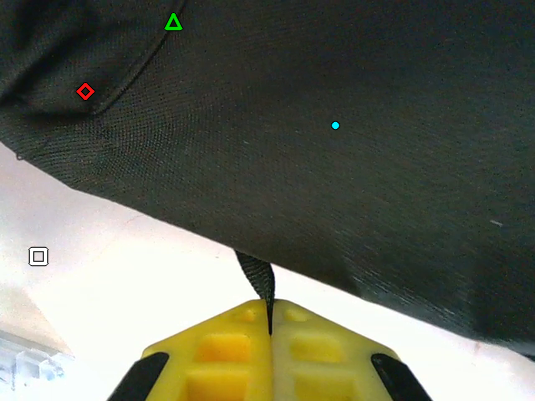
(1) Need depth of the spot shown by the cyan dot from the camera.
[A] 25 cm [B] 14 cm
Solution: [B] 14 cm
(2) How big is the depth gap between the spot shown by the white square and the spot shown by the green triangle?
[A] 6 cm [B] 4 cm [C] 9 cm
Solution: [C] 9 cm
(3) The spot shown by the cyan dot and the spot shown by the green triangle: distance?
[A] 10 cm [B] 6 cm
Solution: [A] 10 cm
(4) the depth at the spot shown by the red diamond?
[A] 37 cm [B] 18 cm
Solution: [B] 18 cm
